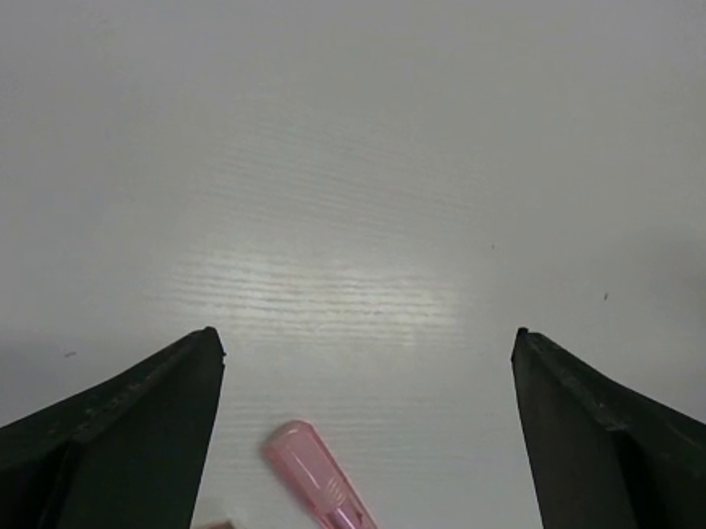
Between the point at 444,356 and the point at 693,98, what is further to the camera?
the point at 693,98

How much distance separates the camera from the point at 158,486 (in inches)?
4.41

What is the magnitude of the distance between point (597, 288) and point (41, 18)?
36.3cm

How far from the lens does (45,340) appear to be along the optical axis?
0.969 feet

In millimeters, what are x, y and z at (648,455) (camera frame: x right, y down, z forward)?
(36, 23, 73)

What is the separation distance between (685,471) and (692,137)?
0.489m

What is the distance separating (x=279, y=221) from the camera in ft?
1.122

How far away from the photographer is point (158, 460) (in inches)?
4.41

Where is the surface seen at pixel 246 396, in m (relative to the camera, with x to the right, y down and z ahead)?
(-0.054, 0.068, 0.328)

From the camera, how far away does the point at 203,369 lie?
0.140 metres

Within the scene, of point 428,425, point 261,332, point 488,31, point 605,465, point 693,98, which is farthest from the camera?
point 693,98

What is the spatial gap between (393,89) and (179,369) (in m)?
0.287

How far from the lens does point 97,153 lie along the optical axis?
0.310 meters

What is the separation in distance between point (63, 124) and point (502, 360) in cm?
27.6

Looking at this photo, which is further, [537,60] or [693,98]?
[693,98]

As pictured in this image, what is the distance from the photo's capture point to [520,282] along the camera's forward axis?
15.77 inches

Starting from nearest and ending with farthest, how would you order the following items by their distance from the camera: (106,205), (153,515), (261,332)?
1. (153,515)
2. (106,205)
3. (261,332)

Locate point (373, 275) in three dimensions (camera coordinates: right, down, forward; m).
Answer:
(0.012, 0.006, 0.361)

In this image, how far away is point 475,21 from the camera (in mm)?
402

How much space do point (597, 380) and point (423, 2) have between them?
33.6cm

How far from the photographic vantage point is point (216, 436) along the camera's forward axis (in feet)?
1.053

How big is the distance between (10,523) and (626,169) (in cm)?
45.4

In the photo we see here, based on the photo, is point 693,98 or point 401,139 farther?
point 693,98
